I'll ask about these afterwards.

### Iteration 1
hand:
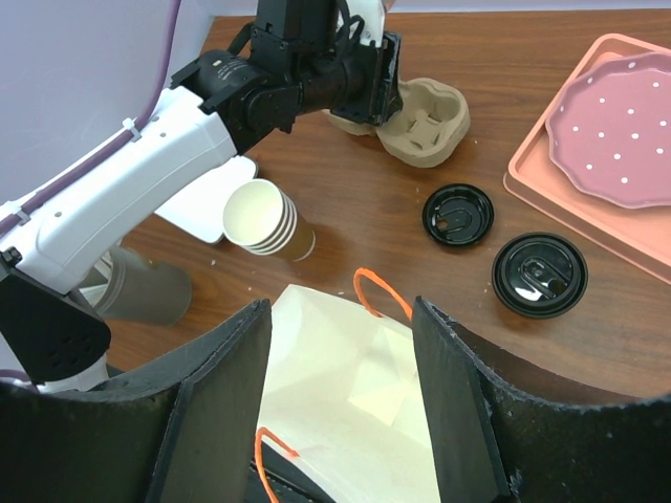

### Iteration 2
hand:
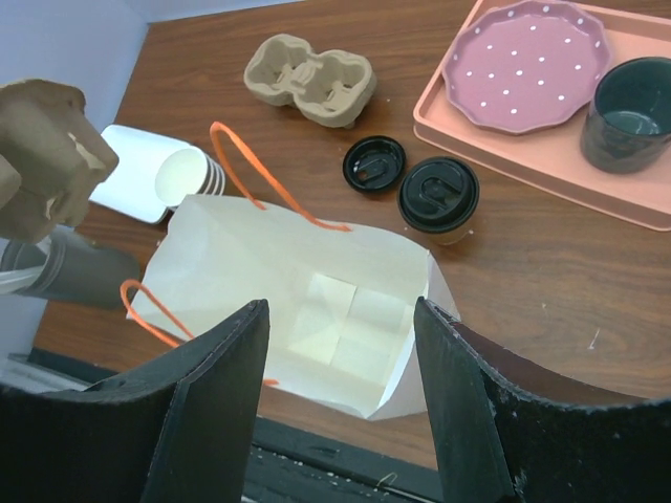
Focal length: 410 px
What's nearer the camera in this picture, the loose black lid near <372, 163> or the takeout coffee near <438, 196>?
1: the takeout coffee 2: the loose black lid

1

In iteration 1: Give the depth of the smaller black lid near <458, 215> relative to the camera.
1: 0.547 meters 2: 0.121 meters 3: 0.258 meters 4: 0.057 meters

1

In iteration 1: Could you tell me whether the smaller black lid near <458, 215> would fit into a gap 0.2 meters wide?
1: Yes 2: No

1

